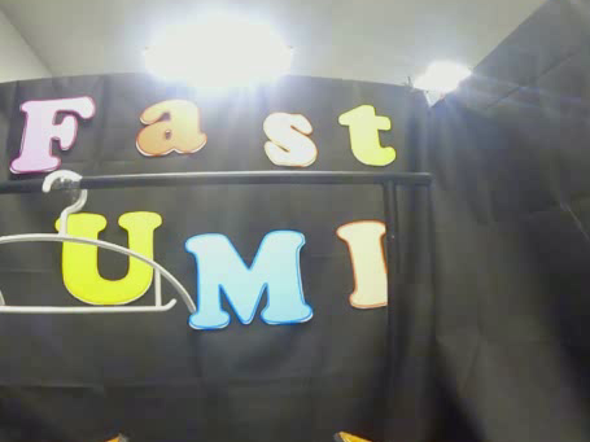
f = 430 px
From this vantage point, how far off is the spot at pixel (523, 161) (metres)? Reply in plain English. The depth is 0.93 metres.
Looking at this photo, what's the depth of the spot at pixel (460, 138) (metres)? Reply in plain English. It's roughly 1.28 metres from the lens.
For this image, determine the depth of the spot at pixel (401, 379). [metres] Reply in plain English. Roughly 1.12 metres from the viewpoint.
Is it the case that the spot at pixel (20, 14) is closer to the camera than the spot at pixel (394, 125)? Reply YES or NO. NO.
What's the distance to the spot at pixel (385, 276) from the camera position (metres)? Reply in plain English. Somewhere near 1.21 metres.
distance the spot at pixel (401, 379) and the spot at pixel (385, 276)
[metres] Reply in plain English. 0.35 metres
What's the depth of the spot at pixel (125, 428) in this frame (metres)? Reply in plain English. Approximately 0.89 metres.
